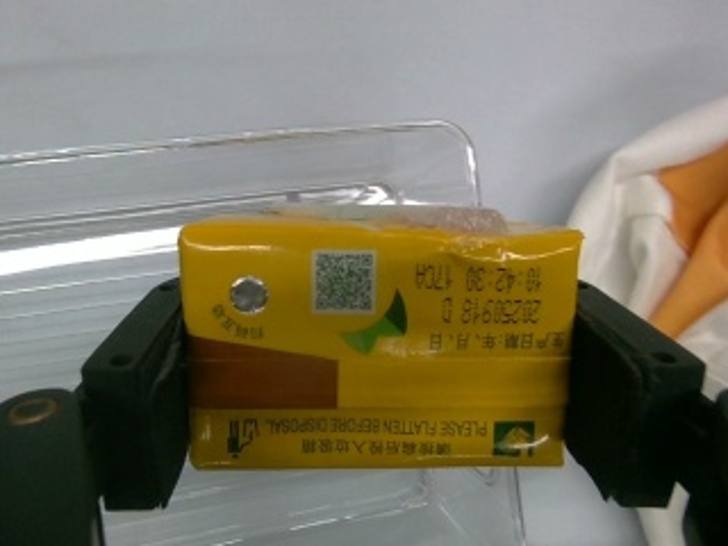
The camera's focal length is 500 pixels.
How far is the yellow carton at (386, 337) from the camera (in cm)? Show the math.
Physical size ≈ 6.3 cm
Endpoints: (189, 337), (569, 337)
Size in the image = 569 − 189 = 380 px
Depth = focal length × physical size ÷ size in the image = 500 × 6.3 ÷ 380 = 8.3 cm
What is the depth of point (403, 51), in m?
0.232
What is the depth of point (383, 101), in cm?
23.0
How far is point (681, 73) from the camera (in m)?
0.258
